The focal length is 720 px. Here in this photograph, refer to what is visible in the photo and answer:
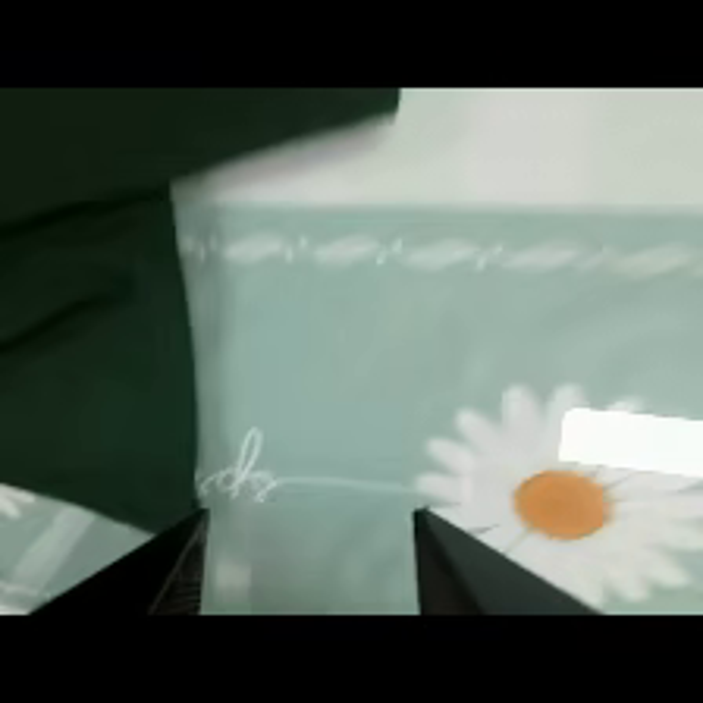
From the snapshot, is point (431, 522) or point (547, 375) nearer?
point (431, 522)

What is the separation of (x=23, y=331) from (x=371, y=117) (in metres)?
0.179

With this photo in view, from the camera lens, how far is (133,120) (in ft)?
0.875

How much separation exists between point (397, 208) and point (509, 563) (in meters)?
0.151

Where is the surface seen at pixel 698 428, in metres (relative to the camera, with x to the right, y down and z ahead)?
(0.151, 0.015, 0.278)

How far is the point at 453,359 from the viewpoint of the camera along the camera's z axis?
0.291m

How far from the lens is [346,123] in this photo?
25.0 centimetres

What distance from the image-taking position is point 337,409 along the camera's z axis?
0.319 meters

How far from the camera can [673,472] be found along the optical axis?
11.42 inches

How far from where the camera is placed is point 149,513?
0.363 meters

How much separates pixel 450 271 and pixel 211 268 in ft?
0.317

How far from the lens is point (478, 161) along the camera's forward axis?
0.249 m

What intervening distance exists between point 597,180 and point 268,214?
118 millimetres

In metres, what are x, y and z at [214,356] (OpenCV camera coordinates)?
(-0.040, -0.015, 0.320)

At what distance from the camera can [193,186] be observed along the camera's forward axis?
0.279 metres

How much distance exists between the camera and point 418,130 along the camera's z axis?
0.814 feet

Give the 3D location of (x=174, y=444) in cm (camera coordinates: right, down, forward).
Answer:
(-6.3, 2.6, 34.3)

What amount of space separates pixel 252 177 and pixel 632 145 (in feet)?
0.431

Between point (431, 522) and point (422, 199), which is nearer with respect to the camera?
point (431, 522)

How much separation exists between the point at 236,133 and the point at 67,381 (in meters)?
0.142
